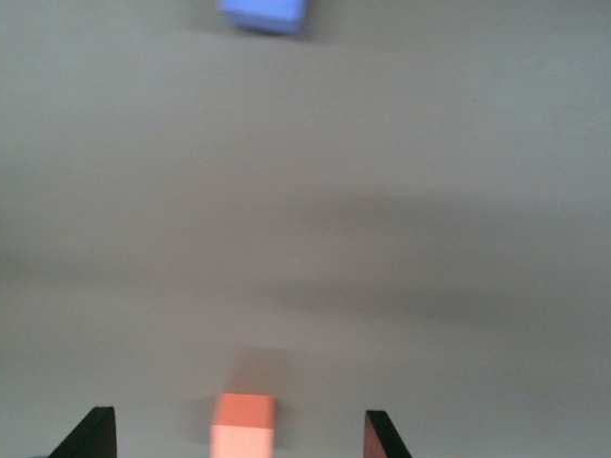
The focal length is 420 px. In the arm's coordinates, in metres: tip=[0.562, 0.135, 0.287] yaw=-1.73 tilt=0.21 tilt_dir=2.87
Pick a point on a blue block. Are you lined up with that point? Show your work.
Blue block: pixel (274, 16)
Going straight down, the gripper lands at: (264, 232)
Offset right in the image ≈ 0.013 m
Offset up in the image ≈ 0.188 m
Image right, in the arm's axes = (cos(yaw), sin(yaw)) = (cos(-1.73), sin(-1.73)) = (-0.159, -0.987)
Image up, in the arm's axes = (-sin(yaw), cos(yaw)) = (0.987, -0.159)
Move = offset right * image right + offset up * image up = 0.013 * (-0.159, -0.987) + 0.188 * (0.987, -0.159) = (0.183, -0.043) m
Goal = tip + move = (0.562, 0.135) + (0.183, -0.043) = (0.745, 0.092) m
Distance to move = sqrt(0.183^2 + (-0.043)^2) = 0.188 m
Lined up (within 0.02 m)? 0.188 >= 0.02, so no
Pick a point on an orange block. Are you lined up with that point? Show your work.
Orange block: pixel (243, 420)
Going straight down, the gripper lands at: (264, 232)
Offset right in the image ≈ -0.027 m
Offset up in the image ≈ -0.207 m
Image right, in the arm's axes = (cos(yaw), sin(yaw)) = (cos(-1.73), sin(-1.73)) = (-0.159, -0.987)
Image up, in the arm's axes = (-sin(yaw), cos(yaw)) = (0.987, -0.159)
Move = offset right * image right + offset up * image up = -0.027 * (-0.159, -0.987) + (-0.207) * (0.987, -0.159) = (-0.200, 0.060) m
Goal = tip + move = (0.562, 0.135) + (-0.200, 0.060) = (0.362, 0.195) m
Distance to move = sqrt((-0.200)^2 + 0.060^2) = 0.209 m
Lined up (within 0.02 m)? 0.209 >= 0.02, so no
